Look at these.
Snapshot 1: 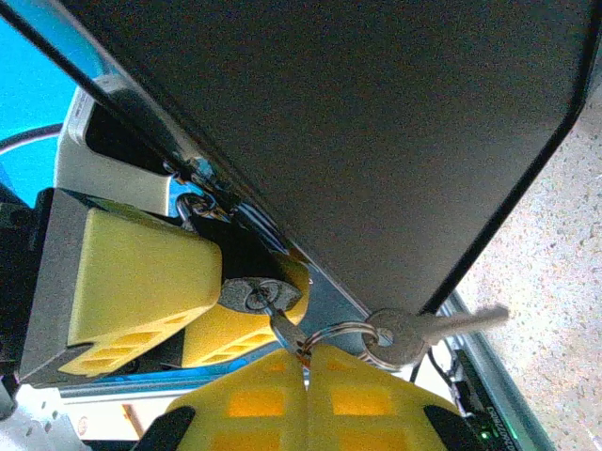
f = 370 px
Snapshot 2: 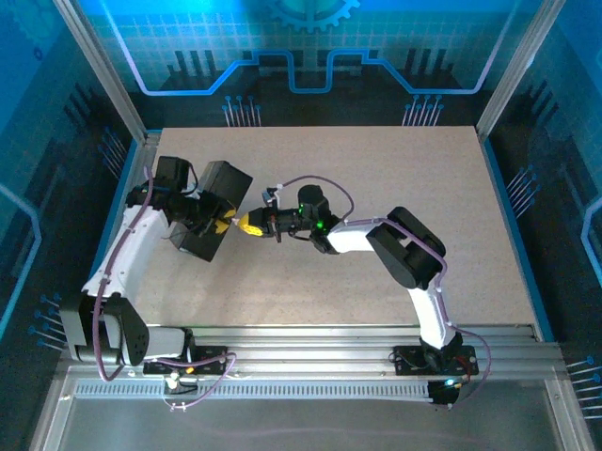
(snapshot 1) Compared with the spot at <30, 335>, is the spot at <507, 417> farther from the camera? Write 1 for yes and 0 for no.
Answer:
1
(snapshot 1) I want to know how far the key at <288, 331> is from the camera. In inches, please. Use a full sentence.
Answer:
Relative to the camera, the key at <288, 331> sits at a depth of 3.8 inches.
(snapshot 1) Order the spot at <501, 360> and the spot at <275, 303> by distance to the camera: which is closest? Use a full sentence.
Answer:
The spot at <501, 360> and the spot at <275, 303> differ in depth, and the closer of them is the spot at <275, 303>.
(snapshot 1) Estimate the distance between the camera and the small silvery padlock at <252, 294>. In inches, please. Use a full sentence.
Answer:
Relative to the camera, the small silvery padlock at <252, 294> sits at a depth of 4.0 inches.
